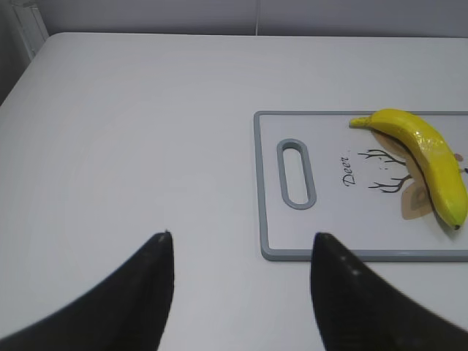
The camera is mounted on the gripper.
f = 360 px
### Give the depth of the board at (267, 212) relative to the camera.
It's about 40.3 centimeters away.

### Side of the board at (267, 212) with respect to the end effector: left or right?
Pretty sure it's right.

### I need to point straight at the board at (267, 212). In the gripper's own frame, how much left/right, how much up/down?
You'd move 3.1 centimeters right and 11.9 centimeters down.

